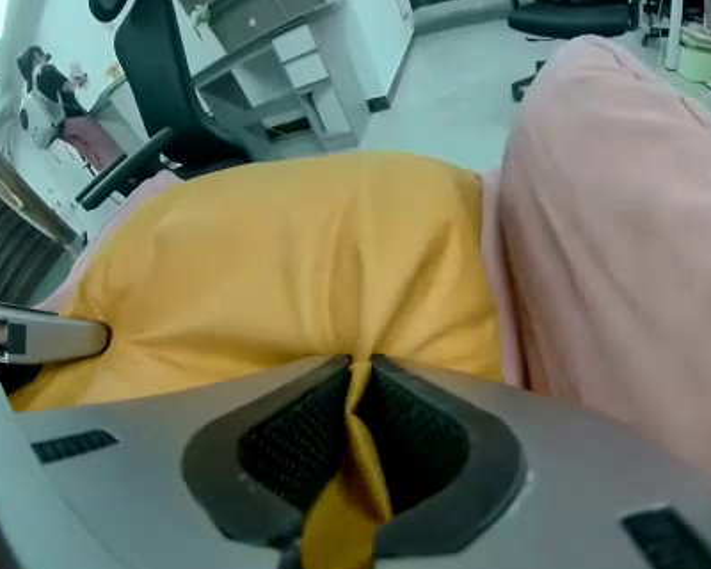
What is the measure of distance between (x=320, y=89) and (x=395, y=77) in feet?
2.76

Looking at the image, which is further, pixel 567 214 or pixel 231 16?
pixel 231 16

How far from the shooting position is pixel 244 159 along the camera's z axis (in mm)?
687

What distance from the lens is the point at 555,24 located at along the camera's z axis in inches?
21.62

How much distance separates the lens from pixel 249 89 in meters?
1.38

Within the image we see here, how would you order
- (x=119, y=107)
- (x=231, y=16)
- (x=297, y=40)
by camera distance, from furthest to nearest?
(x=119, y=107) → (x=231, y=16) → (x=297, y=40)

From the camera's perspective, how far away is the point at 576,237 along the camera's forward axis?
0.10 m

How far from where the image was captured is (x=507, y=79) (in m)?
1.15

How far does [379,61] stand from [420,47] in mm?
1318

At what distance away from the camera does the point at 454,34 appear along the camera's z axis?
1.92m

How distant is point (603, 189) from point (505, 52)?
7.482ft

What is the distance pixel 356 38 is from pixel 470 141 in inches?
34.45

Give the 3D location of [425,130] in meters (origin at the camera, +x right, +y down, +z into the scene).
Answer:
(0.354, -0.750, 1.159)

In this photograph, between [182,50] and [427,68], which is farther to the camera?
[427,68]

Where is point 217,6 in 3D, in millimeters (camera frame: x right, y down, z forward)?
(-819, -1528, 917)

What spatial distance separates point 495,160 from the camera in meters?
0.89

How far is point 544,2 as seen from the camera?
2.152ft

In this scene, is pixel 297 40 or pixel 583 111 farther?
pixel 297 40

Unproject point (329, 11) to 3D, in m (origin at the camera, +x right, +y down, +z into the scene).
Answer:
(-0.127, -1.226, 0.832)

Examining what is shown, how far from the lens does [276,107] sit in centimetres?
141.4

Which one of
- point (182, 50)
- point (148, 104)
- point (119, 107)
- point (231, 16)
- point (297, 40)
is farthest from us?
point (119, 107)

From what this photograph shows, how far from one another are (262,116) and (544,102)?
1823 mm

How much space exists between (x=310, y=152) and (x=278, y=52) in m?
0.62
